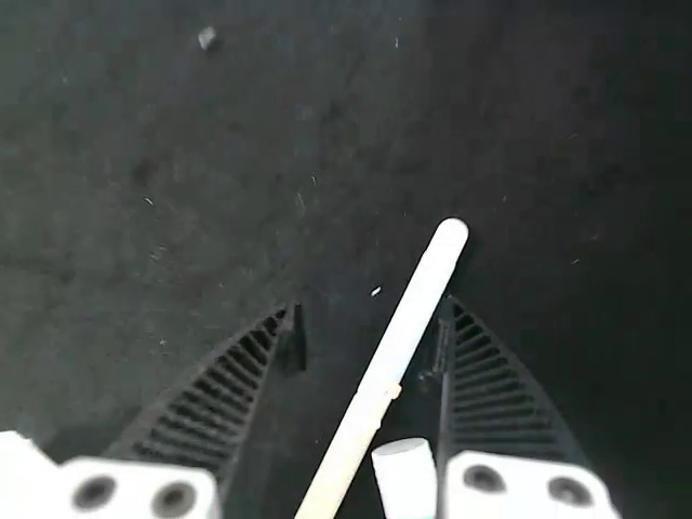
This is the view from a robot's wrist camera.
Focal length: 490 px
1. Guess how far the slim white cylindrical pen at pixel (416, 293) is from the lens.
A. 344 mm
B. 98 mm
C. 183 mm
C
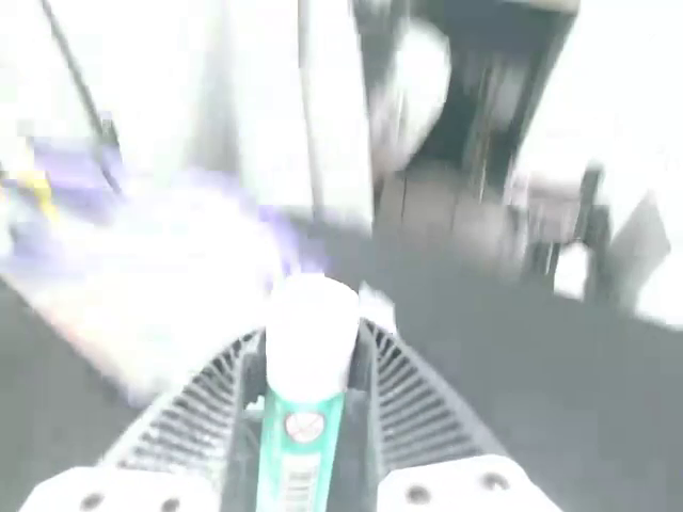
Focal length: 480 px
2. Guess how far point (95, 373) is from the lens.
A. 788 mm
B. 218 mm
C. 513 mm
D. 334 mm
D
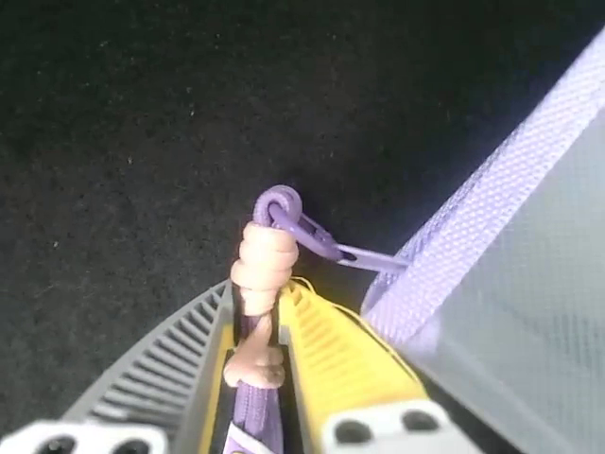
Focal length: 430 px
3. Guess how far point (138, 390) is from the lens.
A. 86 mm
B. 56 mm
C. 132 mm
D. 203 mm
A
